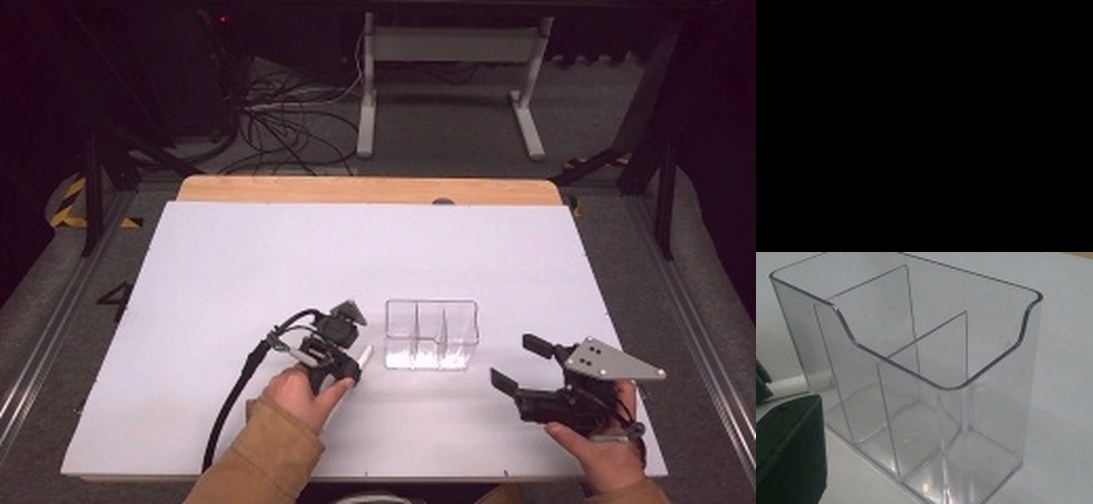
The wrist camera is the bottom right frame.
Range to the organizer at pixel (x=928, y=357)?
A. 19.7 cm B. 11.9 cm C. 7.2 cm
A. 19.7 cm
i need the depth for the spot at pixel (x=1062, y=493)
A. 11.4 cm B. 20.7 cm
B. 20.7 cm
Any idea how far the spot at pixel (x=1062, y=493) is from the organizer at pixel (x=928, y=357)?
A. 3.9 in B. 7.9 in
A. 3.9 in
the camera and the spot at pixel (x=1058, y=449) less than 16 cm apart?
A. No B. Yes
A. No
